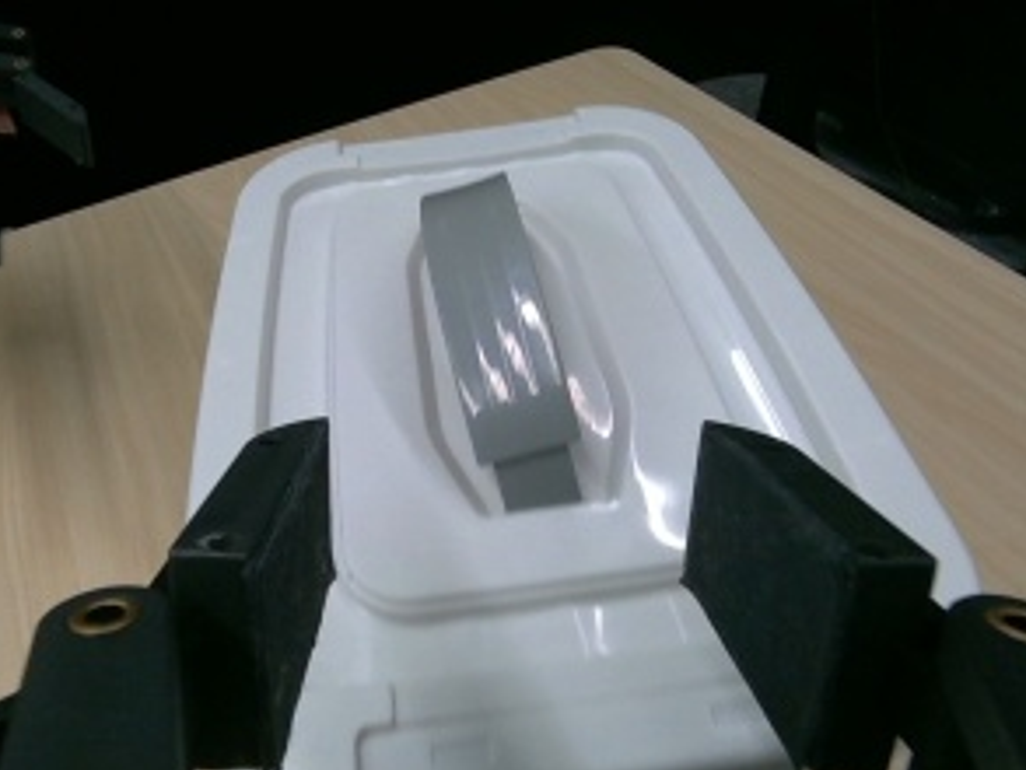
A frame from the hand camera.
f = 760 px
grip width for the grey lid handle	2.5 centimetres.
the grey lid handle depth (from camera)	20.2 centimetres.
